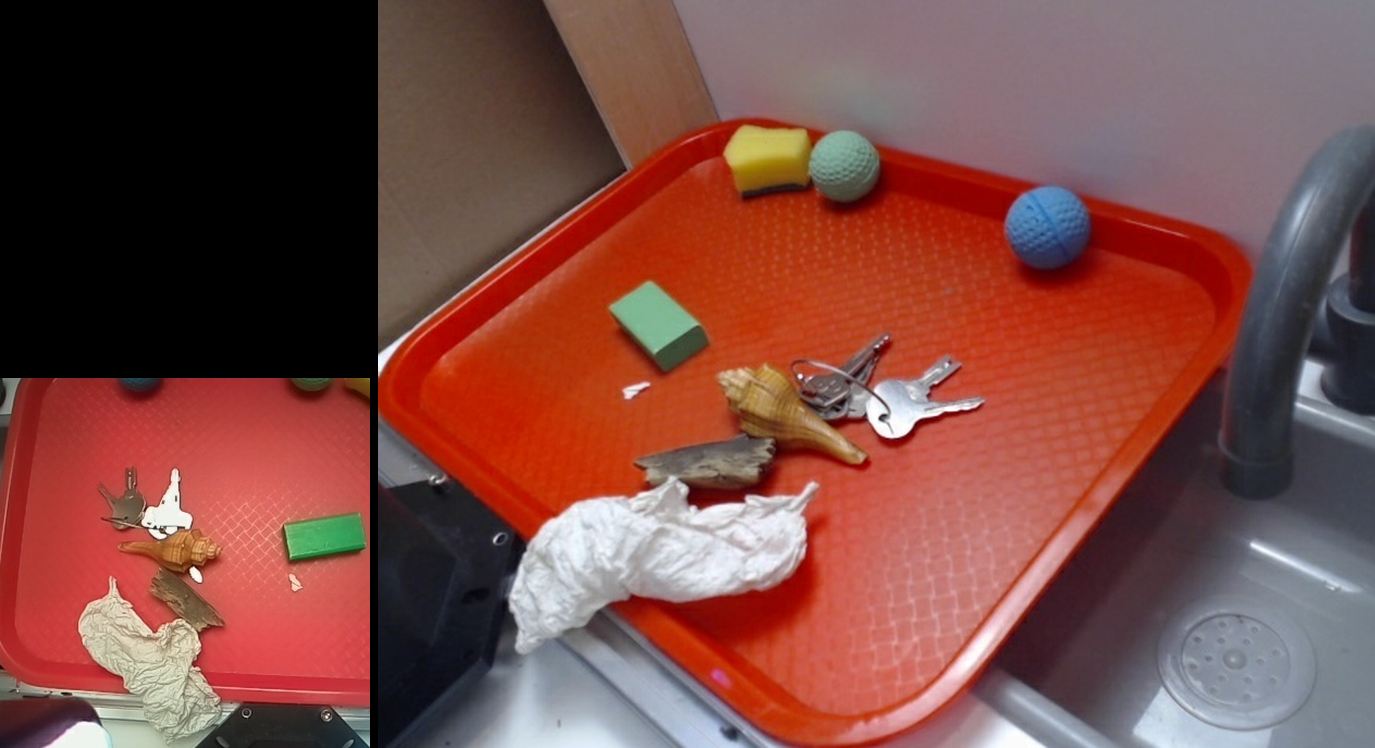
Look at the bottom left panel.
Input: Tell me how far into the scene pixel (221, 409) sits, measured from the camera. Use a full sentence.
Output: From the viewpoint of this photo, pixel (221, 409) is 32.1 centimeters away.
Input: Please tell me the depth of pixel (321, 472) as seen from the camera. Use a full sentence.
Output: In this image, the depth of pixel (321, 472) is roughly 29.9 centimeters.
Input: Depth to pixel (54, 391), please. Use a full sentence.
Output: Pixel (54, 391) sits 34.6 centimeters from the camera.
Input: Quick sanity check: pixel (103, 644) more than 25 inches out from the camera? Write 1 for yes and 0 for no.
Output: 0
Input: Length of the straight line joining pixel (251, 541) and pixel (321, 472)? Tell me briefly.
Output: Straight-line distance, pixel (251, 541) to pixel (321, 472): 8.6 centimeters.
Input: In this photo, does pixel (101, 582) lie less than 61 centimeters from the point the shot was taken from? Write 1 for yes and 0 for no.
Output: 1
